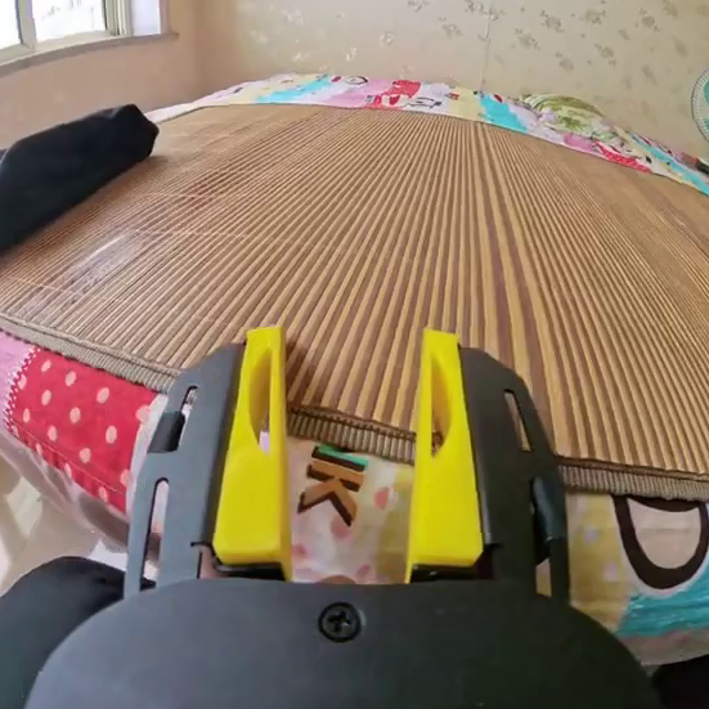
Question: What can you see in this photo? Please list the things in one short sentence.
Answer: There is a bed with a slatted brown mat over a colourful printed sheet, a dark cloth item, a window, patterned wallpaper, part of a fan and a black and yellow gripper.

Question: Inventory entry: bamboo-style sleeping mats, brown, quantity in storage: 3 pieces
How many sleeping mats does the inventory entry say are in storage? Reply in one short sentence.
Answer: The inventory entry lists 3 pieces in storage.

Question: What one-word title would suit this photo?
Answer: Bedroom

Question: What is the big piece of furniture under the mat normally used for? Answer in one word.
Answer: Sleeping

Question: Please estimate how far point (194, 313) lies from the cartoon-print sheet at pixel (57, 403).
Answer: ~11.4 cm

